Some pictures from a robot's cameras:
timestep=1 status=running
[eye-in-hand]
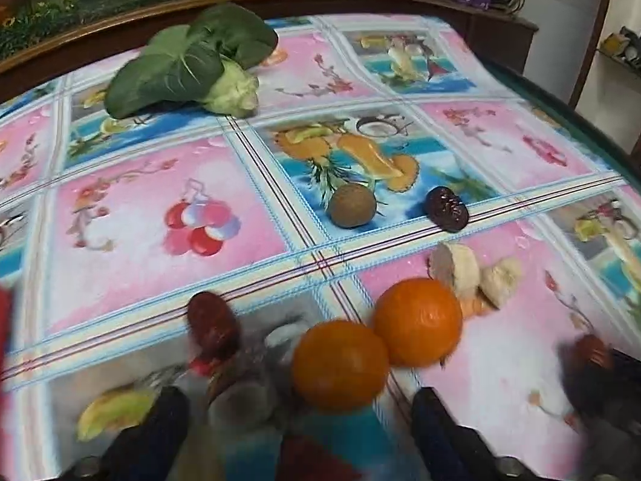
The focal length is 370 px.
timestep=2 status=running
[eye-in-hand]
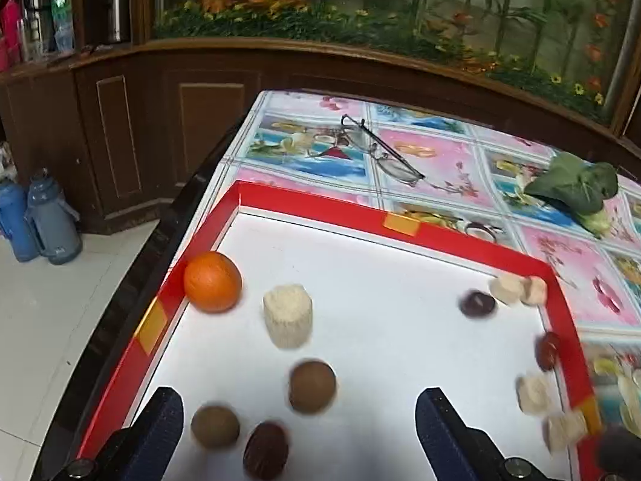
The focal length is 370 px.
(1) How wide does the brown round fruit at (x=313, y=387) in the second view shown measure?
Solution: 2.2 cm
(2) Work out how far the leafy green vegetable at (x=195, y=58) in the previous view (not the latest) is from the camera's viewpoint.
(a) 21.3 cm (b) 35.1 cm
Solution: a
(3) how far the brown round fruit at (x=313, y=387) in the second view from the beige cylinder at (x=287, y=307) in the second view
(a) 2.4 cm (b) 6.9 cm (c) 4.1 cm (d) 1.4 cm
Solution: c
